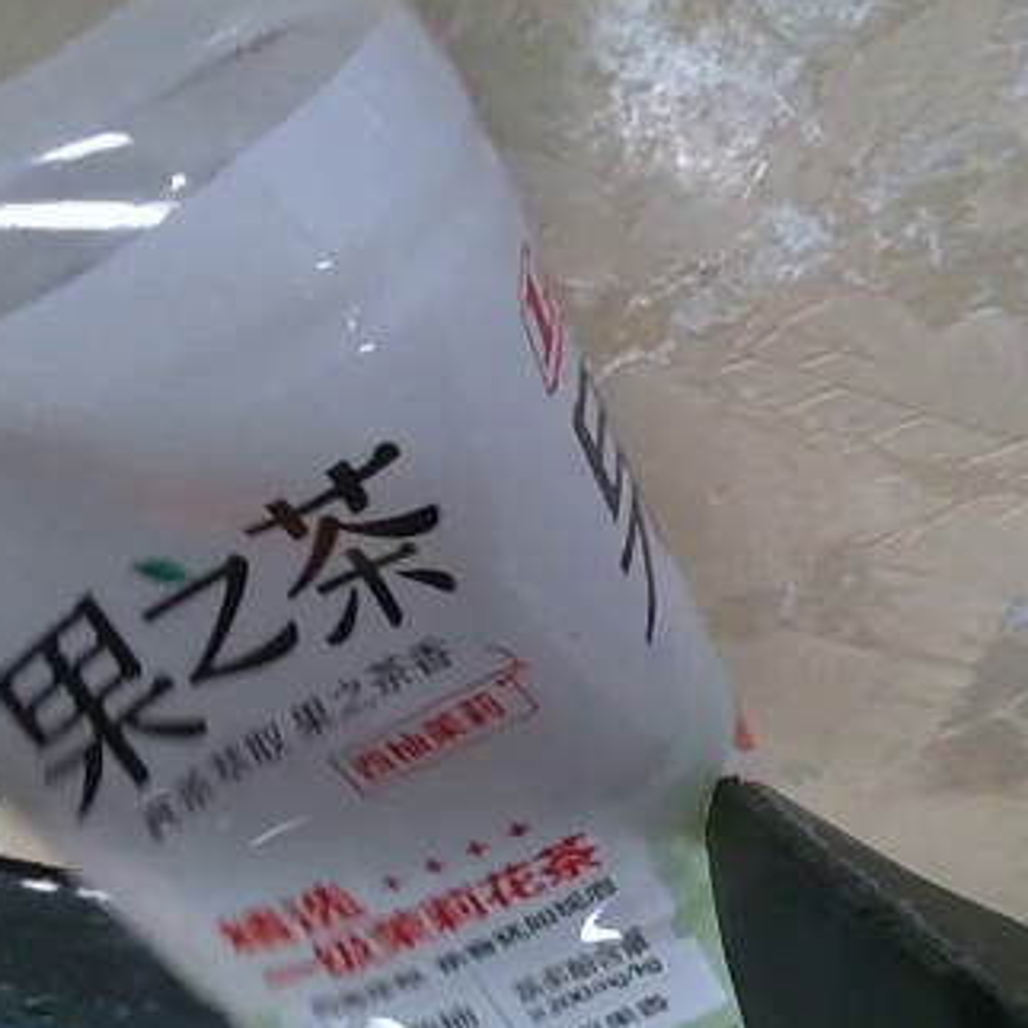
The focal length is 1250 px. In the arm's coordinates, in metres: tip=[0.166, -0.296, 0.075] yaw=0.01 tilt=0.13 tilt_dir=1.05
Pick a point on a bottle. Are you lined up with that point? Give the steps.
Bottle: pixel (103, 355)
Going straight down, the gripper lands at: (341, 796)
Gap right in the image ≈ -0.022 m
Gap up in the image ≈ 0.049 m
Image right, in the arm's axes = (cos(yaw), sin(yaw)) = (cos(0.01), sin(0.01)) = (1.000, 0.010)
Image up, in the arm's axes = (-sin(yaw), cos(yaw)) = (-0.010, 1.000)
Move = gap right × image right + gap up × image up = -0.022 × (1.000, 0.010) + 0.049 × (-0.010, 1.000) = (-0.022, 0.049) m
Goal = tip + move = (0.166, -0.296) + (-0.022, 0.049) = (0.144, -0.247) m
Length of the move = √((-0.022)² + 0.049²) = 0.054 m
Lined up (within 0.02 m)? 0.054 ≥ 0.02, so no
